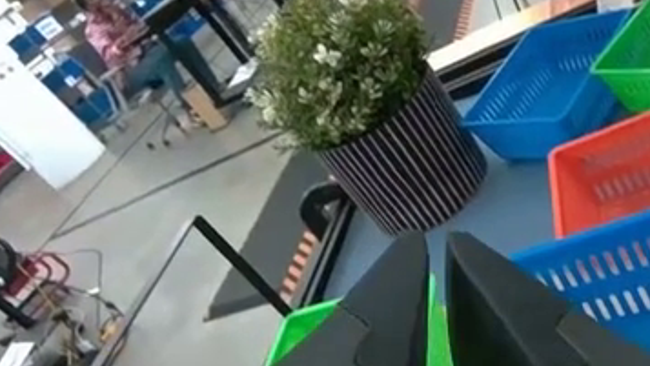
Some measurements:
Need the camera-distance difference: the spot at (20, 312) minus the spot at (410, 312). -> 3.25 metres
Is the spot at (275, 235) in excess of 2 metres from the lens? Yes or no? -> yes
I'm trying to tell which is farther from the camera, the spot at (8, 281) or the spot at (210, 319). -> the spot at (8, 281)
